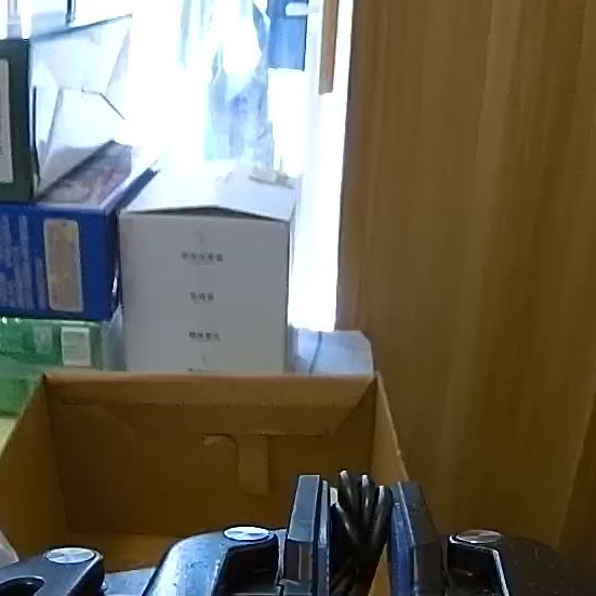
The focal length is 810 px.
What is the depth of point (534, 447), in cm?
90.0
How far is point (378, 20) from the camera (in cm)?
70.3
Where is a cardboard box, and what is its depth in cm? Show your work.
Position in the image: (210, 228)
Edge pixels: (122, 265), (290, 269)
Apparent size = √((290 - 122)² + (269 - 265)²) = 168 px
Actual size ≈ 12.9 cm
Depth = focal length · actual size / apparent size = 810 · 12.9 / 168 = 62.2 cm
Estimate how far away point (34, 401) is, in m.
0.444
